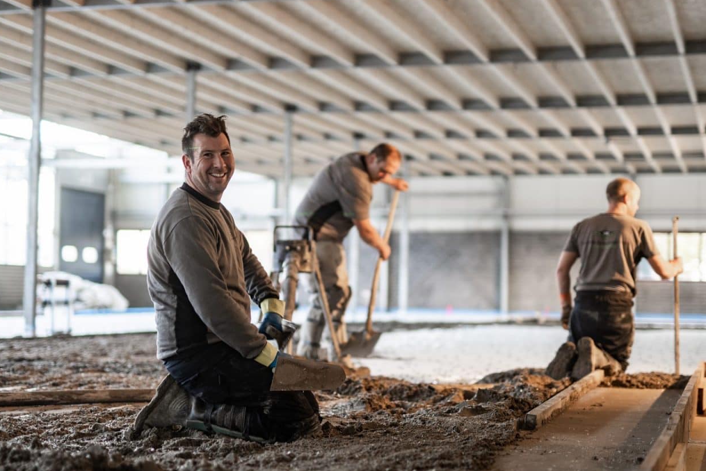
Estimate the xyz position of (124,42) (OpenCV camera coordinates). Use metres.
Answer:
(-3.15, -2.66, 11.92)

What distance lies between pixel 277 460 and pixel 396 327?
12.2 meters

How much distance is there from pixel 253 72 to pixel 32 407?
9.05 m

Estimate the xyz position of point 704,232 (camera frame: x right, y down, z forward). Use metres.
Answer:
(9.62, -0.07, 23.58)

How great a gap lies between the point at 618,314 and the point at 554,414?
2.36 meters

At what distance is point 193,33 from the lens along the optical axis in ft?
36.9

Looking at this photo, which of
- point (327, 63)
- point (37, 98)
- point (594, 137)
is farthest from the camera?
point (594, 137)

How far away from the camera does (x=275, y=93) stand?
14713mm

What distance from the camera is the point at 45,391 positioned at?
508 centimetres

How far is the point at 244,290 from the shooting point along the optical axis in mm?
3907

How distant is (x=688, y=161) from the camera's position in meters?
21.8

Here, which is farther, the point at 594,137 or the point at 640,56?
the point at 594,137

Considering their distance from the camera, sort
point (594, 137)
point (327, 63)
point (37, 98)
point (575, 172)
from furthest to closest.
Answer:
point (575, 172) > point (594, 137) > point (327, 63) > point (37, 98)

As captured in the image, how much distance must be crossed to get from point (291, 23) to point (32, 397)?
275 inches

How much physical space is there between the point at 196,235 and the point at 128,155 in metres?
21.9

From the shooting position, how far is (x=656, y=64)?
42.5ft

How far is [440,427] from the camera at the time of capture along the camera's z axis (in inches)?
156

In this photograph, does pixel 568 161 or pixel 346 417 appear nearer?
pixel 346 417

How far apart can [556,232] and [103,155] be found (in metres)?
13.3

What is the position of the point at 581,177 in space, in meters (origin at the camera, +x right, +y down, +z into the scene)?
(6.50, -1.65, 24.56)

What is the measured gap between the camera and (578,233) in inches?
267

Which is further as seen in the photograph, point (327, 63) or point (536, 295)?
point (536, 295)

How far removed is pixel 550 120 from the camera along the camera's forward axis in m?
16.8
